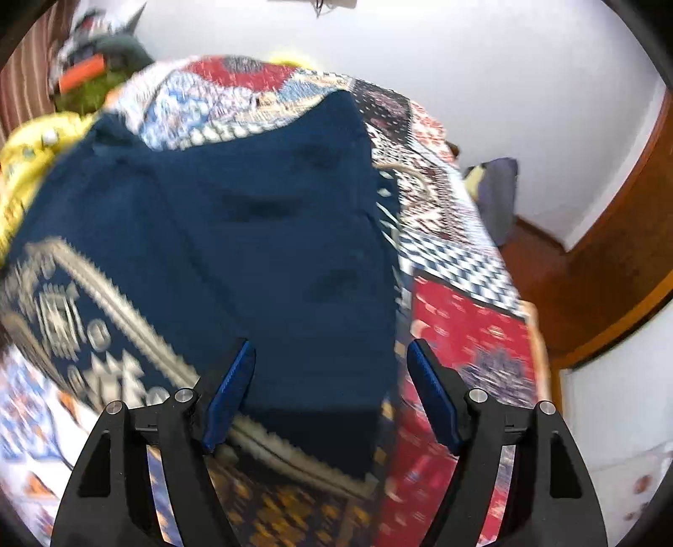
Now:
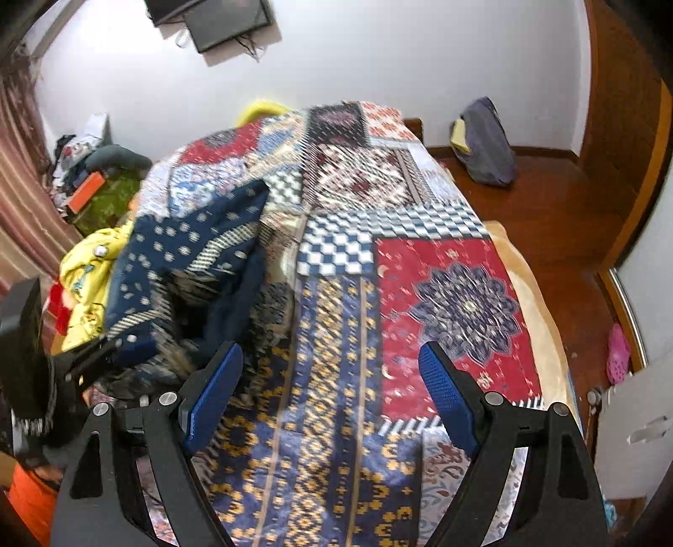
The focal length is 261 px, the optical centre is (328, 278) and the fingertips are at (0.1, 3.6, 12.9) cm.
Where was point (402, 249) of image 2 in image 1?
[448, 303]
